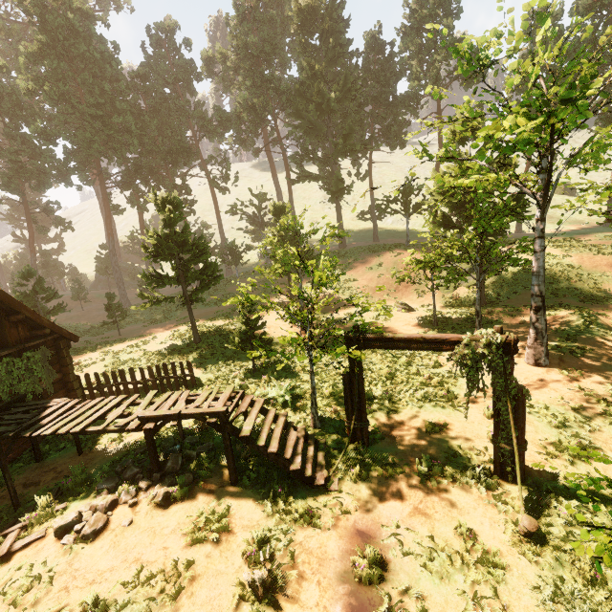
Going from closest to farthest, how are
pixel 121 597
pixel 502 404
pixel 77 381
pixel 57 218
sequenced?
1. pixel 121 597
2. pixel 502 404
3. pixel 77 381
4. pixel 57 218

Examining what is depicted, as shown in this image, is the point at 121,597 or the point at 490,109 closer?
the point at 121,597

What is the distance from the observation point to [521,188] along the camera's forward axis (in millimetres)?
12094

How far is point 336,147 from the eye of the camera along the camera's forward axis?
114 ft

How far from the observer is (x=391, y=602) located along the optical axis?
518 cm

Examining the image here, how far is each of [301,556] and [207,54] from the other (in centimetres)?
5118

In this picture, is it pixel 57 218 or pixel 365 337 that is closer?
pixel 365 337

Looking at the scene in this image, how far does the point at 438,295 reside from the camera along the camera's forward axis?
2738 cm

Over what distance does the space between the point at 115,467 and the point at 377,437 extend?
24.9 feet

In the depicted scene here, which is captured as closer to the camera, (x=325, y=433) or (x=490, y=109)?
(x=325, y=433)

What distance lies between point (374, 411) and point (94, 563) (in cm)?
793

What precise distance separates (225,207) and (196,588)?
70.5m

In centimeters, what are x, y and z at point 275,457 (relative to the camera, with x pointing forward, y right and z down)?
(752, -74, 373)

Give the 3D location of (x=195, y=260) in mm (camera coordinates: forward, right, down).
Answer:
(17719, -6395, -2630)

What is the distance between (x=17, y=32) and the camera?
33125 millimetres

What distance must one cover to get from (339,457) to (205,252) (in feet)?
43.9

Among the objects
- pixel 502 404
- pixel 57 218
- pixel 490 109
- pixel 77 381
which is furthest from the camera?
pixel 57 218

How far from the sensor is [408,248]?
33.2 metres

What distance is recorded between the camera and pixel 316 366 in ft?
48.2

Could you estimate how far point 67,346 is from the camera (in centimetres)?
1339

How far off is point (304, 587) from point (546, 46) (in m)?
50.1

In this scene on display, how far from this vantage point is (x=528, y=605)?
4.92m

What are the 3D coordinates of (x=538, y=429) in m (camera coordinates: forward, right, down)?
(9.09, 6.91, 3.68)
